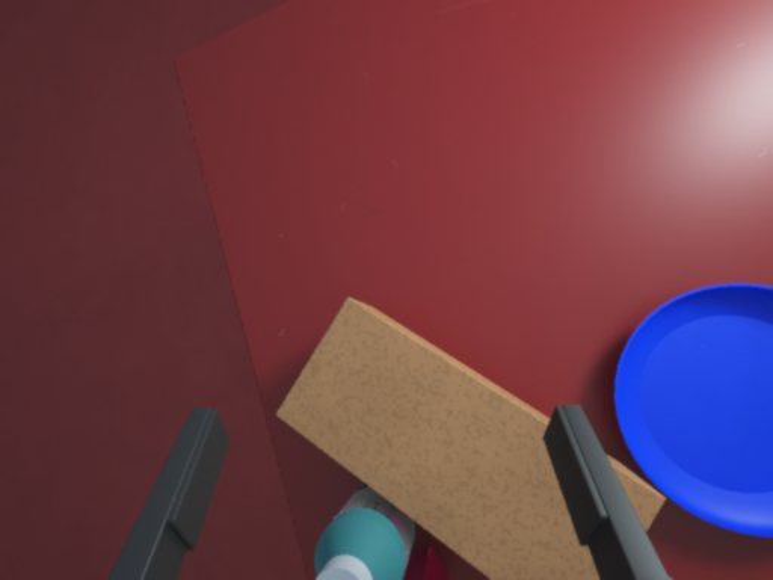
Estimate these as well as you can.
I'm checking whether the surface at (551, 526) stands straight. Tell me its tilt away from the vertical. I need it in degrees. 90
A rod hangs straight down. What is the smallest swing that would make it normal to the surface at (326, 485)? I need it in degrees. 0
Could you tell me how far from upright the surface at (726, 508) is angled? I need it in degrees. 60
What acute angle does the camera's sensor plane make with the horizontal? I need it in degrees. 14
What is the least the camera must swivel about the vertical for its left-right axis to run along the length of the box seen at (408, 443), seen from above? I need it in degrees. 32
